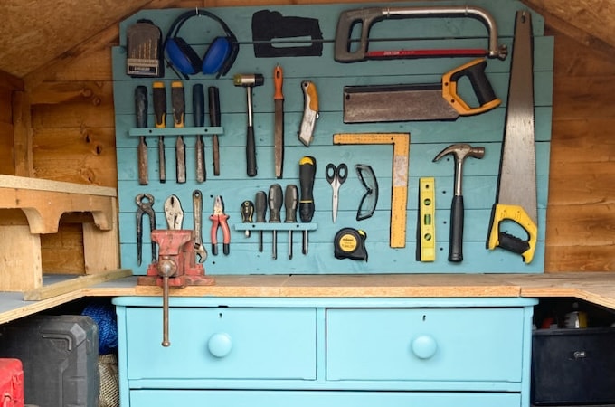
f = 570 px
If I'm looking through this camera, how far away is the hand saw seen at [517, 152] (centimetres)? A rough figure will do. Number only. 155
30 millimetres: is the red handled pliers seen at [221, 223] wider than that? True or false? True.
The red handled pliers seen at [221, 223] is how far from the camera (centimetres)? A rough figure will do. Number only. 158
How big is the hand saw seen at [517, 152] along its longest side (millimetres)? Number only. 650
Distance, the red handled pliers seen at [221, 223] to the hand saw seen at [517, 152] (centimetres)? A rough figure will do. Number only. 83
